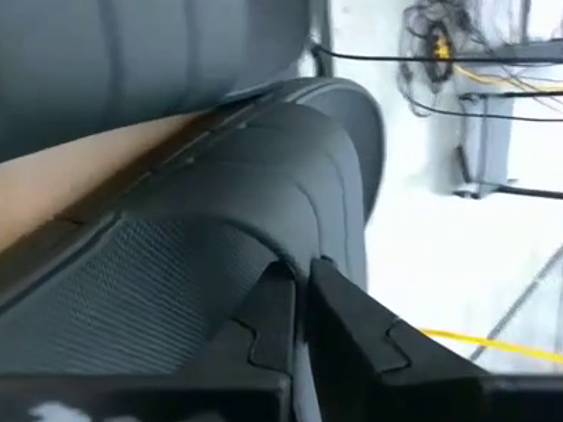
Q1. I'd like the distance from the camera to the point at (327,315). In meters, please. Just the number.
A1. 0.080

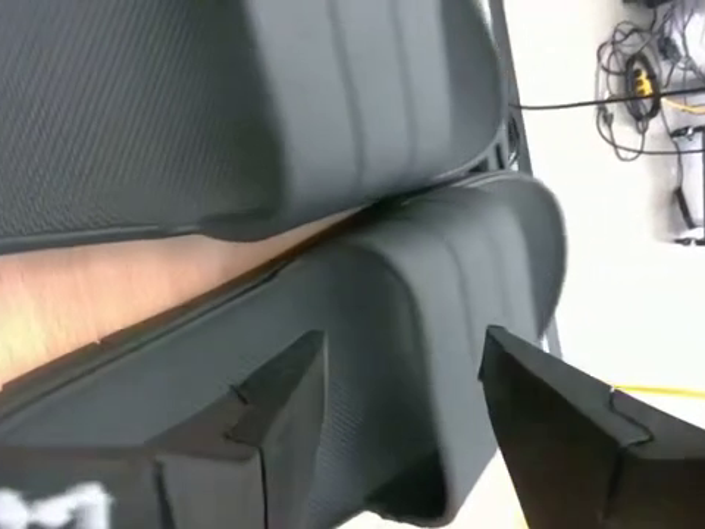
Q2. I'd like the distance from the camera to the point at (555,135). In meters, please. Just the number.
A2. 1.687

